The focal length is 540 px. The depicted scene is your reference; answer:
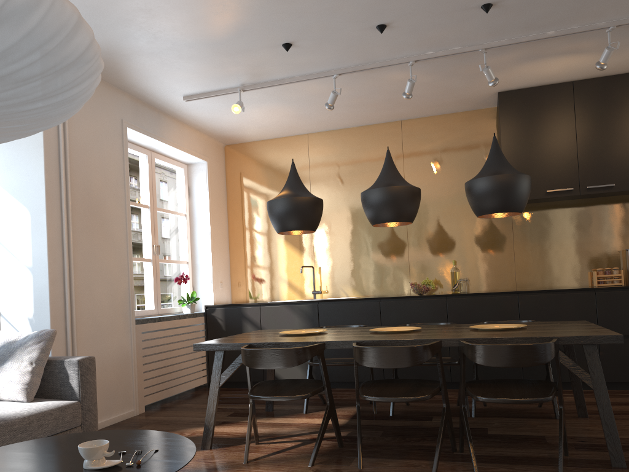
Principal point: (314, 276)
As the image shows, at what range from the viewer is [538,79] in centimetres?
491

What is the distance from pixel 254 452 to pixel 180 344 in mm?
2225

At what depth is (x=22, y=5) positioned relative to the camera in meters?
1.06

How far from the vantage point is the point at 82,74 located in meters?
1.37

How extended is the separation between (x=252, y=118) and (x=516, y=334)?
3664 mm

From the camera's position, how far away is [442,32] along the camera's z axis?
390 cm

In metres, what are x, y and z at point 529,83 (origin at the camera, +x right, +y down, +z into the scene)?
(1.99, -1.78, 5.01)

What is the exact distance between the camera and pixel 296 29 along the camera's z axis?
3741 millimetres

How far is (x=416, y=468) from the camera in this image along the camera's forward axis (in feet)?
9.60

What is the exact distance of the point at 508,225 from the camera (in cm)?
558

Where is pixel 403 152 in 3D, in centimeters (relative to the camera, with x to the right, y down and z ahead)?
(97, -135, 590)

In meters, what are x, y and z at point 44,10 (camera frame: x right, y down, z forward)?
(-0.55, -0.54, 1.10)

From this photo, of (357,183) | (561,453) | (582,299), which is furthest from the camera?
(357,183)

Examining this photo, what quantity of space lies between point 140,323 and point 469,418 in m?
2.85

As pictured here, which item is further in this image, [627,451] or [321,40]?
[321,40]

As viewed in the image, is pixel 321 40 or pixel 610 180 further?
pixel 610 180

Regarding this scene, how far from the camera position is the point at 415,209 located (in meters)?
3.63

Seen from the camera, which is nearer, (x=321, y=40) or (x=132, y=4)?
(x=132, y=4)

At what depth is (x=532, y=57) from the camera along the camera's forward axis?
14.5ft

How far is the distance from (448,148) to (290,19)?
2697mm

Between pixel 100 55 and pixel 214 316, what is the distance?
4535mm

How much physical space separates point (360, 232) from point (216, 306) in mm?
1776

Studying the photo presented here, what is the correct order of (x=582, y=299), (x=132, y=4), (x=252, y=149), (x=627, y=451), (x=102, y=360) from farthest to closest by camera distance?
1. (x=252, y=149)
2. (x=582, y=299)
3. (x=102, y=360)
4. (x=132, y=4)
5. (x=627, y=451)
